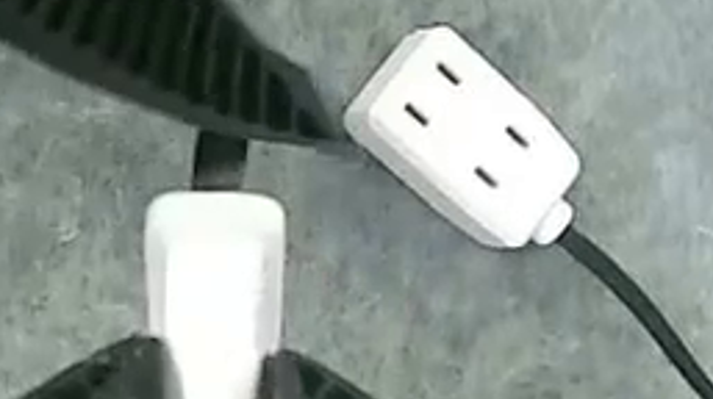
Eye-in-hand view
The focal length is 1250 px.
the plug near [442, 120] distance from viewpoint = 11 inches
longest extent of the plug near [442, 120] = 2 inches
